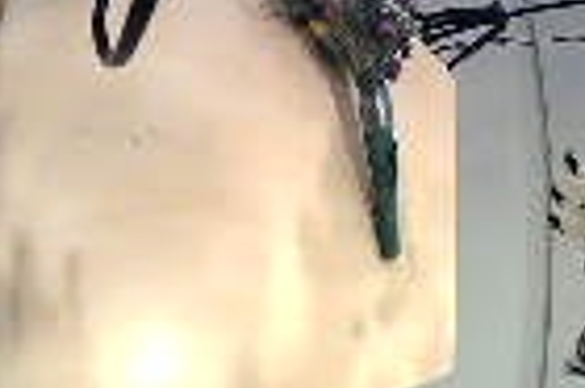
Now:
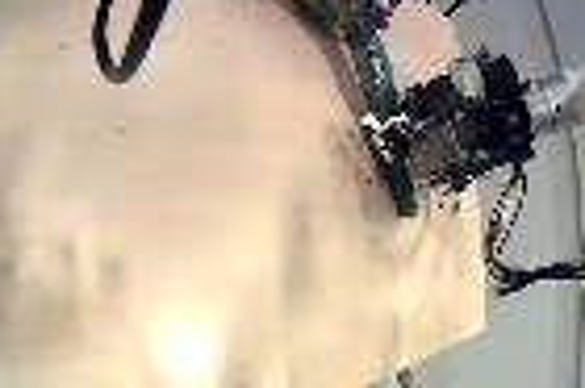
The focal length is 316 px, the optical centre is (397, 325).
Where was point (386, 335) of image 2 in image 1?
[358, 370]
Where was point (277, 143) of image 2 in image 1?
[278, 173]
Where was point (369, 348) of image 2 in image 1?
[341, 381]
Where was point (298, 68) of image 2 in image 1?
[305, 104]
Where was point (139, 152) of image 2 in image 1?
[148, 159]
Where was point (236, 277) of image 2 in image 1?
[222, 296]
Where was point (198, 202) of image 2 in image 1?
[196, 218]
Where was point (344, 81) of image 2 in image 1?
[347, 122]
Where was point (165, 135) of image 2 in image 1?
[174, 147]
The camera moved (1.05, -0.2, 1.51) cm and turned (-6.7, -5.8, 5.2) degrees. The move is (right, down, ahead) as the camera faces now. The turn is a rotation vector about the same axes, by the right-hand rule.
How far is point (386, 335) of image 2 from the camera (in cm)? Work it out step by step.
In image 1: (358, 370)
Lens distortion: small
Corrected for the turn = (358, 370) rotated by (6.7, 5.8, -5.2) degrees = (393, 334)
Disparity in x = 393 - 386 = 7 px, too small to triangulate
Depth by eye ≈ 47.3 cm
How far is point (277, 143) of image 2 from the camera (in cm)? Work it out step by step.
In image 1: (278, 173)
Lens distortion: too large to triangulate
Depth by eye ≈ 31.0 cm
